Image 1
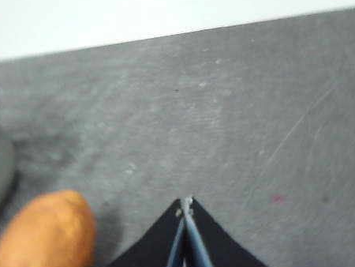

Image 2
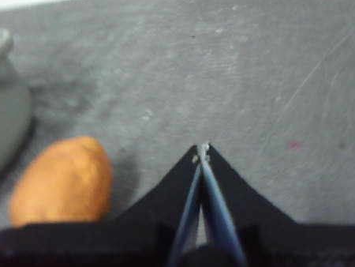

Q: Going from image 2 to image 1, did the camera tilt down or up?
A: up
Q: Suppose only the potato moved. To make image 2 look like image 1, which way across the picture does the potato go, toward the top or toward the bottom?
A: toward the bottom
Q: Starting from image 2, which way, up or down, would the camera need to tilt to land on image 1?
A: up
